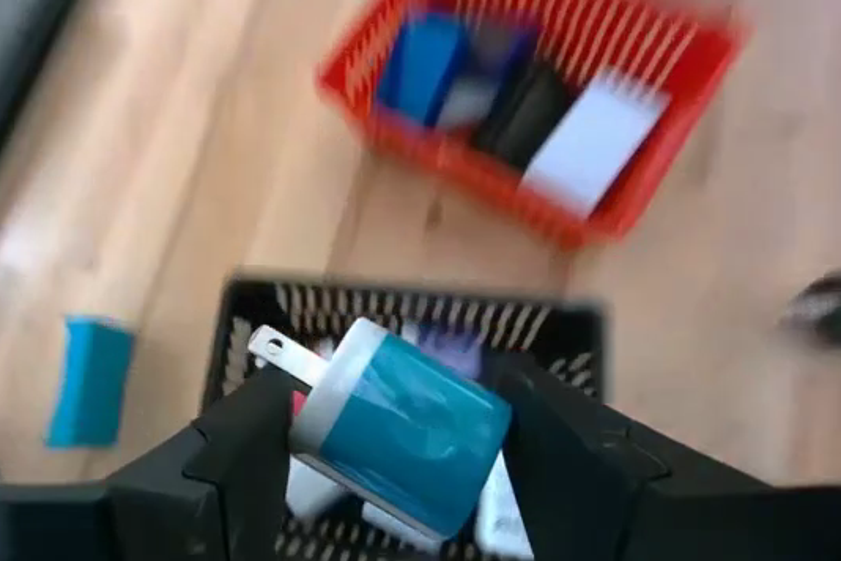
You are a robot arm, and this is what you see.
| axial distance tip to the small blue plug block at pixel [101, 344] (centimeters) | 13.4 |
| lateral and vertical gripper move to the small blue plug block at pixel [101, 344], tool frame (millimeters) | 136 left, 59 down |
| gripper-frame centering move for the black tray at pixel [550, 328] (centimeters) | 7.1 right, 3.1 down |
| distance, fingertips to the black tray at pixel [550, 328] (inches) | 4.7 |
